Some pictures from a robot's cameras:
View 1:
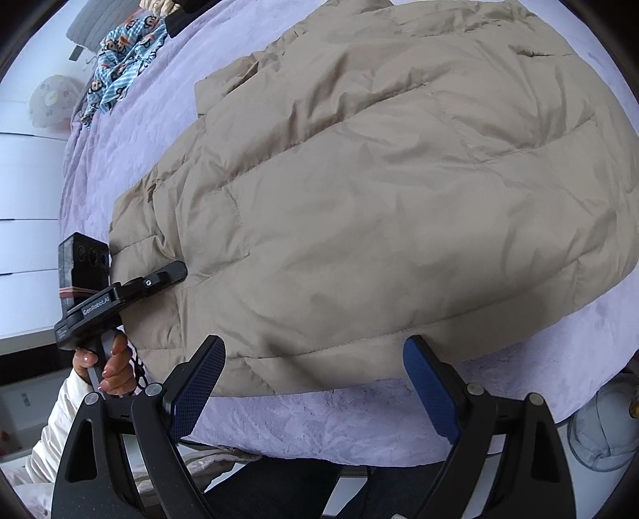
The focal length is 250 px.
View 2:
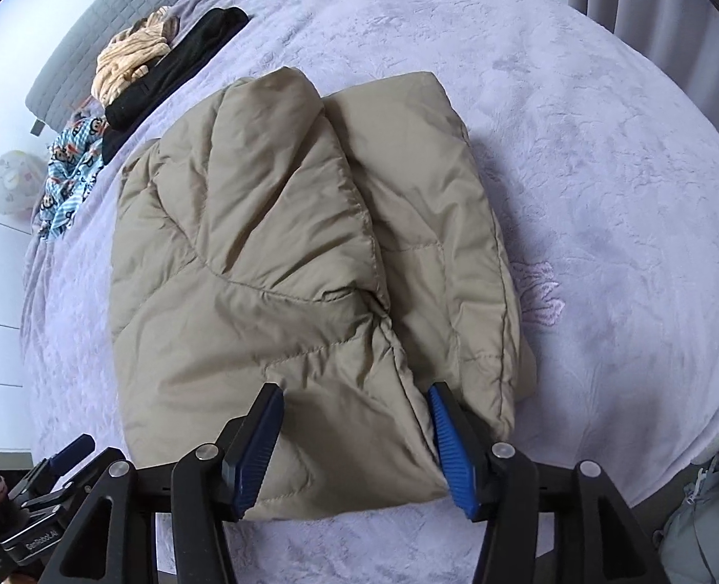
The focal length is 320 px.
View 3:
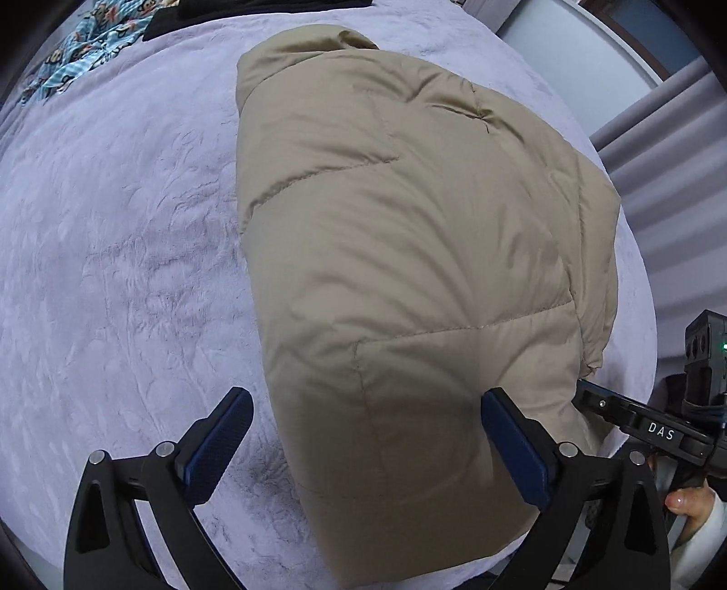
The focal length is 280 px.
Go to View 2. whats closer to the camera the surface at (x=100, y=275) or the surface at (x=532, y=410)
The surface at (x=532, y=410)
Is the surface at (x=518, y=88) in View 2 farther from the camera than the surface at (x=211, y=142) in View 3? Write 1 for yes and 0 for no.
1
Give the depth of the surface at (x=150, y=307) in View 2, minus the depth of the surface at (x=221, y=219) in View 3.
-3.0cm
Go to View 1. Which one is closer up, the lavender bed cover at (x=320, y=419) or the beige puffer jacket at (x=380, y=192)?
The beige puffer jacket
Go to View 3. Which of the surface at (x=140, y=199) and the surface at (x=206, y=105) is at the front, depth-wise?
The surface at (x=140, y=199)
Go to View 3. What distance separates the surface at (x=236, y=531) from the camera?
Approximately 14.1cm
